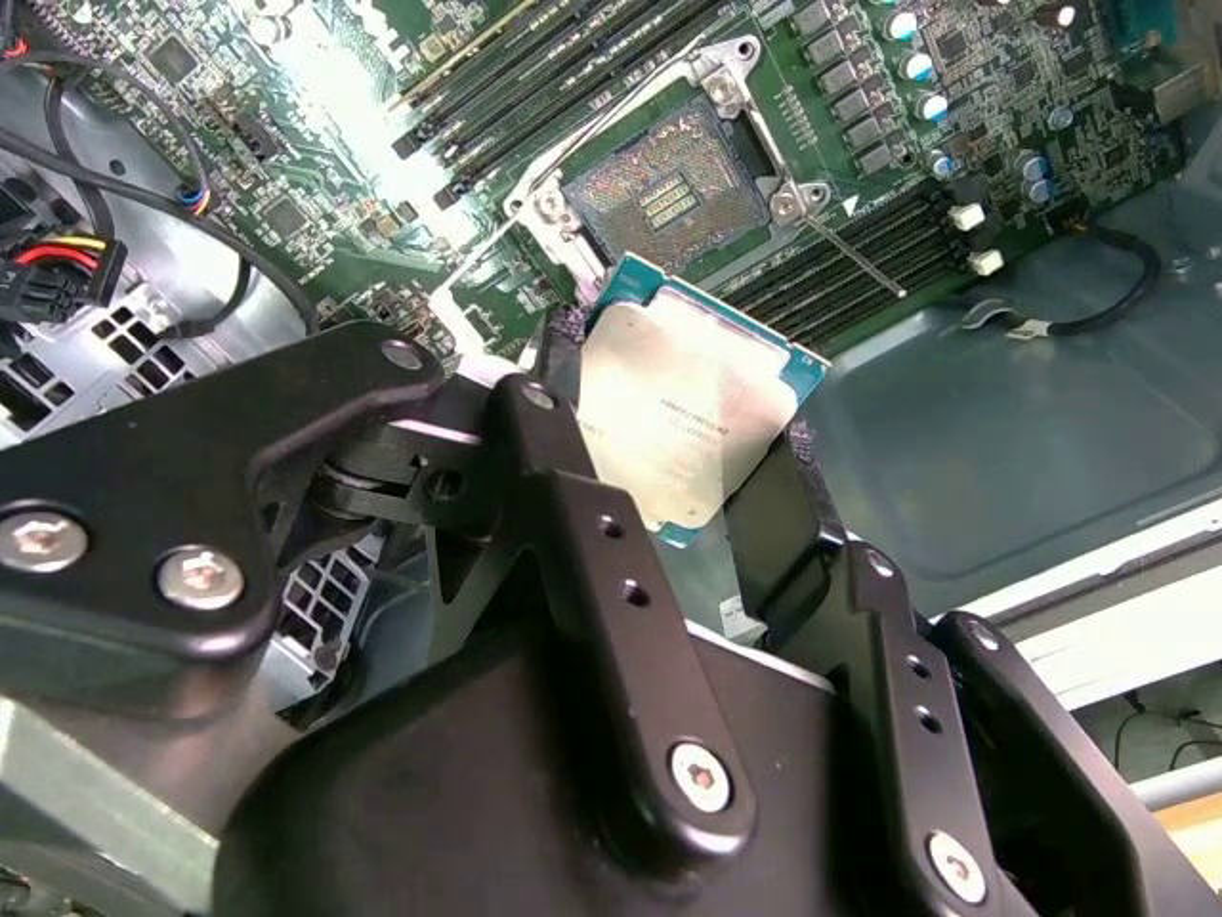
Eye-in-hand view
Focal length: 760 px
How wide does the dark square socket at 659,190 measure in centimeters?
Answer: It measures about 5.8 cm.
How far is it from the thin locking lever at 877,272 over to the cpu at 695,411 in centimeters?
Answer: Roughly 17.4 cm.
